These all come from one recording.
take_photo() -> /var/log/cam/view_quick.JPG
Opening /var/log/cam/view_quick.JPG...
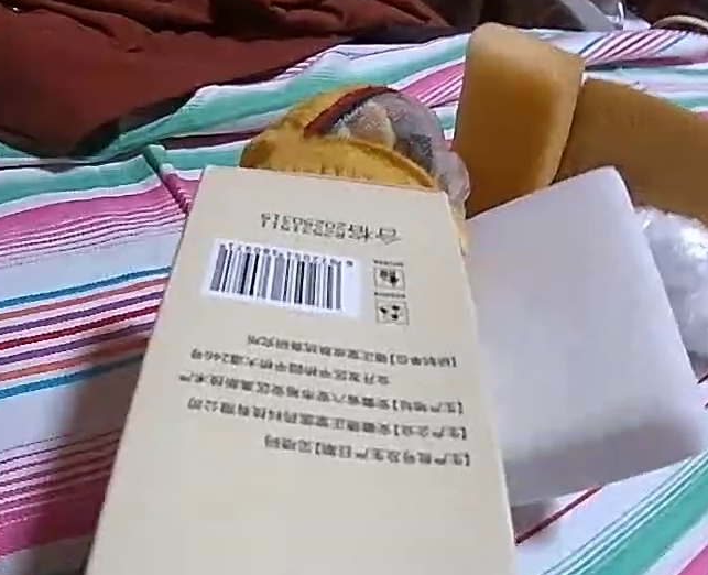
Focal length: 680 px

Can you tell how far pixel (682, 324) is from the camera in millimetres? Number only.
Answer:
190
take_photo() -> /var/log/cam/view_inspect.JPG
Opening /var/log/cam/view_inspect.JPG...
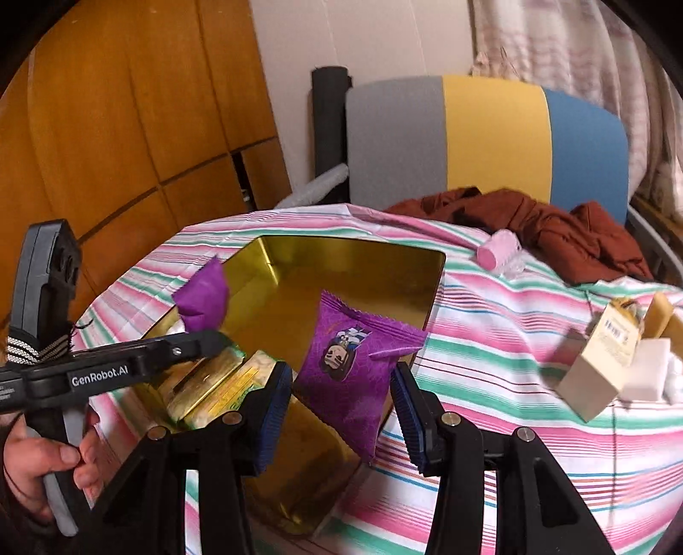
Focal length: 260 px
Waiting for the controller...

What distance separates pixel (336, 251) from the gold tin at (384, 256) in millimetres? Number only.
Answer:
66
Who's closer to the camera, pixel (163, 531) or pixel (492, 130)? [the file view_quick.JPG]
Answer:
pixel (163, 531)
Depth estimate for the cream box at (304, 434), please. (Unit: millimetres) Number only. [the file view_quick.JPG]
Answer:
83
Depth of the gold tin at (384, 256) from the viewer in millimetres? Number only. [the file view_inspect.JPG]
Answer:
298
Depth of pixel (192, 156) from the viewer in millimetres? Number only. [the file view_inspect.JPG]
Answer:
786
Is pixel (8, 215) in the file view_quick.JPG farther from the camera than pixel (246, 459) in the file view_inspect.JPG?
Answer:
yes
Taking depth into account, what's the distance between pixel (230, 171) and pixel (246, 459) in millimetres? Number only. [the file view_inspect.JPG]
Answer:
1196
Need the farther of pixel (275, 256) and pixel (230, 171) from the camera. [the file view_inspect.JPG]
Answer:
pixel (230, 171)
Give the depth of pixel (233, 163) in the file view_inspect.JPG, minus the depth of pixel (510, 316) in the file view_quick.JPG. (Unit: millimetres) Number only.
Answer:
834
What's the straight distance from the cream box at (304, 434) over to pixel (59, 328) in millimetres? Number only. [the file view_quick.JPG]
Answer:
100
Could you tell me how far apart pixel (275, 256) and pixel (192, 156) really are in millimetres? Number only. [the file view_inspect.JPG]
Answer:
780
